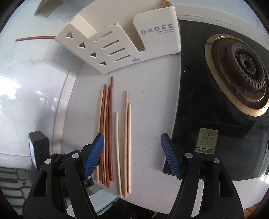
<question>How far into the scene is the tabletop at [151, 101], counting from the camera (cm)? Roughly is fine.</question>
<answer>Close to 20 cm.</answer>
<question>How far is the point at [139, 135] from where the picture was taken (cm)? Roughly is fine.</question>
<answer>The camera is 20 cm from the point at [139, 135].</answer>
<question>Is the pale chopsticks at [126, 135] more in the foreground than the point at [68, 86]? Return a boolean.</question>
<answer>true</answer>
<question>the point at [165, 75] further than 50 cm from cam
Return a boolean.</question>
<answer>false</answer>
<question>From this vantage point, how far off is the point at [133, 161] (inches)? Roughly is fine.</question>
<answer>7 in or so.</answer>
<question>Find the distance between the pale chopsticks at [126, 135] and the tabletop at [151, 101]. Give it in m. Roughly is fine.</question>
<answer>About 0.08 m.</answer>
